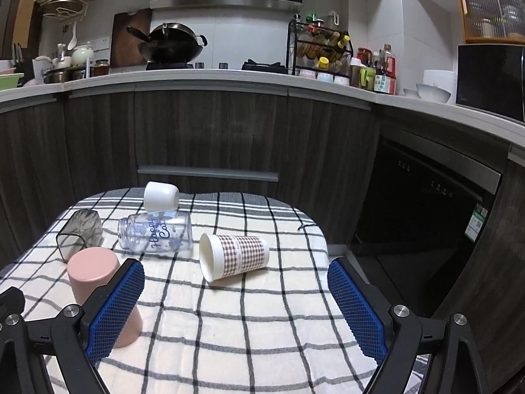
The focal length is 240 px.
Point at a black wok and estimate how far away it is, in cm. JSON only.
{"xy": [155, 50], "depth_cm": 91.7}
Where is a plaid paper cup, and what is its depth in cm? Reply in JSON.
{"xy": [224, 255], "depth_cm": 32.0}
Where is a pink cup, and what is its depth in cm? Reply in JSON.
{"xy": [93, 267], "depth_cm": 19.9}
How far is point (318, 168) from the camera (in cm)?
94.0
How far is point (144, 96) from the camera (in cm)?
83.1
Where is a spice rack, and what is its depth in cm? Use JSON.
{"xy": [295, 61], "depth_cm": 108.7}
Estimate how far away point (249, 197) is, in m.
0.618
